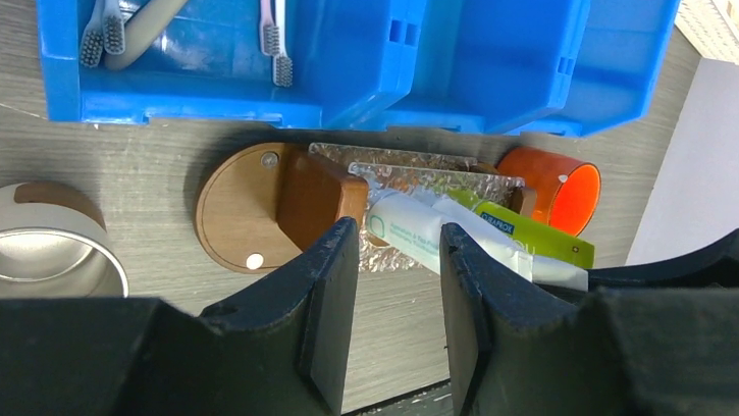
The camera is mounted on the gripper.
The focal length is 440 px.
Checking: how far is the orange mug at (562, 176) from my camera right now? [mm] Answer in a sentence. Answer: The orange mug at (562, 176) has a depth from the camera of 429mm.
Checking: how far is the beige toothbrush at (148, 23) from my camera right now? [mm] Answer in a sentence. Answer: The beige toothbrush at (148, 23) has a depth from the camera of 247mm.
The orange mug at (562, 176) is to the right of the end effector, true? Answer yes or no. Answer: yes
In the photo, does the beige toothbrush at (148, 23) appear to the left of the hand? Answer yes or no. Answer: yes
